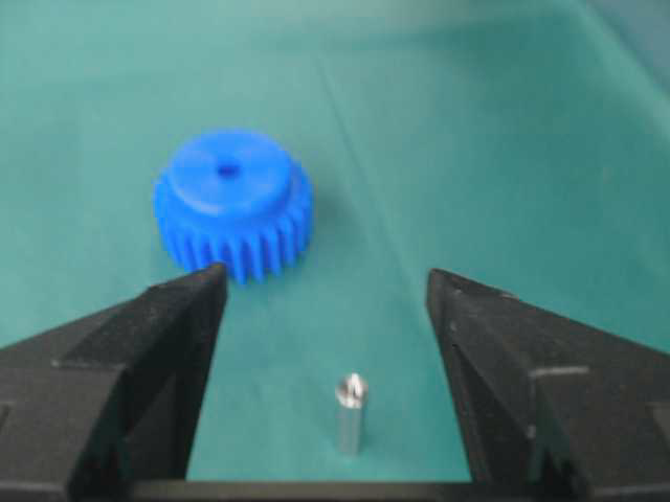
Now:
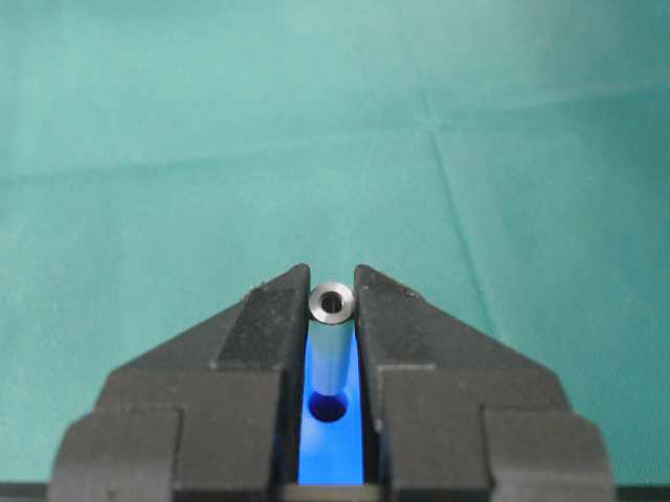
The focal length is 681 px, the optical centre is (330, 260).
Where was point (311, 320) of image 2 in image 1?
moved
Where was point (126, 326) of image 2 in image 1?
[84, 170]
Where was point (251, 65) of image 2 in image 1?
[178, 14]
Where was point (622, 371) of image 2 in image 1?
[449, 179]
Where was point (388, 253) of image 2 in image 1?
[282, 120]
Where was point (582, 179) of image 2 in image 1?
[425, 73]
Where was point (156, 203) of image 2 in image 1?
[106, 98]
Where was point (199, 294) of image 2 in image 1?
[139, 149]
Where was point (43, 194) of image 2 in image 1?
[17, 95]
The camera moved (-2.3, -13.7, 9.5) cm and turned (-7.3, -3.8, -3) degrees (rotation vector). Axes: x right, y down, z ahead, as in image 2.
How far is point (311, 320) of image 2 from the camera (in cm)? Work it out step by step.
Match in image 1: it moved, so can't triangulate
Depth by eye ~ 14.6 cm
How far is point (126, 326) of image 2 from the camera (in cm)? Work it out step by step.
Match in image 1: (84, 170)
Lens distortion: small
With the camera's turn undone = (84, 170) rotated by (7.3, 3.8, 3) degrees = (136, 71)
Disparity in y = 71 - 326 = -255 px
Pixels from centre = 71 - 260 = -189 px
Depth = (focal length * move down - pixels from centre * move ahead) / disparity = (681 * (-13.7) - (-189) * 9.5) / (-255) = (-9329.7 - (-1795.5)) / (-255) = -7534.2 / (-255) = 29.5 cm
